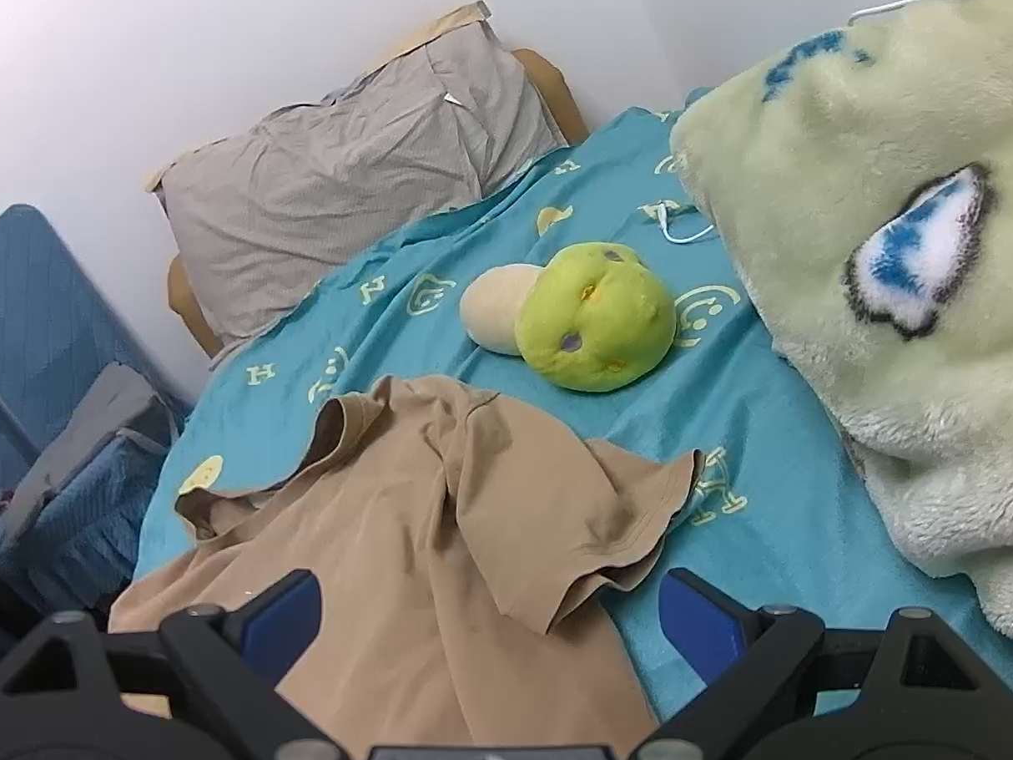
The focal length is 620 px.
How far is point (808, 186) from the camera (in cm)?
21.9
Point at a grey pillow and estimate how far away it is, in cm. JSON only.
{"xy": [269, 208], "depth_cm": 88.3}
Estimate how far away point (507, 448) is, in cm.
41.4
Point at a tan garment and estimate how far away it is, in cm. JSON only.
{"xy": [460, 532], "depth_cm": 37.5}
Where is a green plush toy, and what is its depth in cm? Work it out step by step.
Location: (589, 317)
Edges: (552, 259), (591, 391)
Apparent size = sqrt((591 - 552)**2 + (391 - 259)**2) = 138 px
True size ~ 10.0 cm
Distance from the camera = focal length * true size / apparent size = 620 * 10.0 / 138 = 44.9 cm
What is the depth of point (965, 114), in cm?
16.0
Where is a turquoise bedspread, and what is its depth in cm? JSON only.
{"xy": [783, 520], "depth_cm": 29.9}
